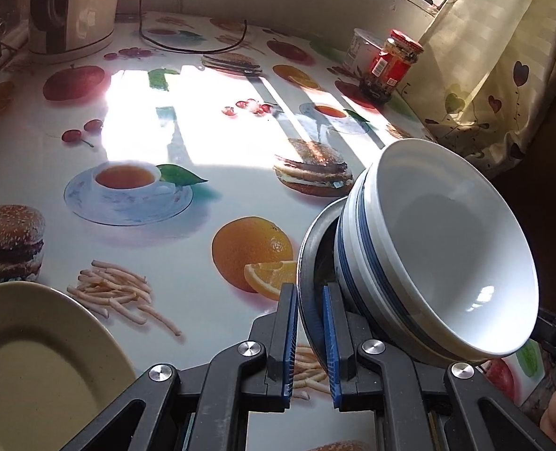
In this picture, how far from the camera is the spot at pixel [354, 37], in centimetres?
Roughly 46.5 cm from the viewpoint.

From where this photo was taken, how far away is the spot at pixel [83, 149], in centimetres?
Roughly 21.2 cm from the viewpoint.

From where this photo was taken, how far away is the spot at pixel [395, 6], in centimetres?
Approximately 50.4 cm.

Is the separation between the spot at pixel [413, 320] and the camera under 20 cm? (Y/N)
Y

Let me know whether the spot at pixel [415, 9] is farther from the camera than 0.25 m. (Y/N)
Y

